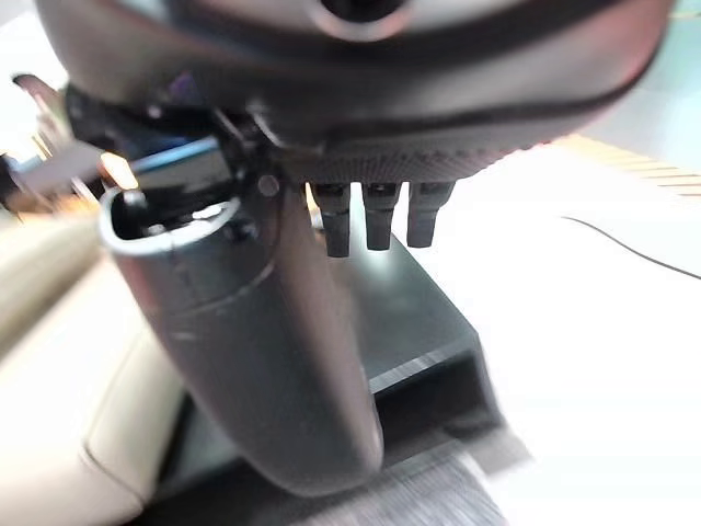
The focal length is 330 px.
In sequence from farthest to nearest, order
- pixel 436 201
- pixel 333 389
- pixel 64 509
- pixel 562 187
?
1. pixel 562 187
2. pixel 64 509
3. pixel 436 201
4. pixel 333 389

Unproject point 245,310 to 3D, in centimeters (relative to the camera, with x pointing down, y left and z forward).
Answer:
(0.7, 1.9, 6.1)

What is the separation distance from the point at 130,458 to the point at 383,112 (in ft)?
1.510

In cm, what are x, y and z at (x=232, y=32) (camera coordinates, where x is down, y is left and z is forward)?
(-2.9, 1.4, 4.0)

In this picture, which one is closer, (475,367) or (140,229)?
(140,229)

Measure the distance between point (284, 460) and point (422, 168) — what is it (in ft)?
0.274

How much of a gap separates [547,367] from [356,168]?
56.1 cm

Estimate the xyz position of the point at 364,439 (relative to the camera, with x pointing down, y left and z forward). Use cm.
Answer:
(5.2, -0.4, 10.2)

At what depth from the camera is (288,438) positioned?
84 mm

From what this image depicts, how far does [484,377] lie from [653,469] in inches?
7.80

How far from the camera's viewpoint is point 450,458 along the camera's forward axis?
0.453m

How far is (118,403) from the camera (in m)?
0.390

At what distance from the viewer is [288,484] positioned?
9.7 centimetres

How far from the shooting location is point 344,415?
9.0 centimetres

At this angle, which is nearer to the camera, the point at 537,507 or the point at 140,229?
the point at 140,229

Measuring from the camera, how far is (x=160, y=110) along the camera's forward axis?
1.97 inches

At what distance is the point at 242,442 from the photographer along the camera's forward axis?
3.22 inches

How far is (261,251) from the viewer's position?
0.059 metres

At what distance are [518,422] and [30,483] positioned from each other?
23.13 inches

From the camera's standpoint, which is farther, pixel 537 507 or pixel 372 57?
pixel 537 507

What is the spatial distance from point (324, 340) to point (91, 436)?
41.6 centimetres

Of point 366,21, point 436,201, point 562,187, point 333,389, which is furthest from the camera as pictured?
point 562,187

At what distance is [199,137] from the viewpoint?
0.053 meters
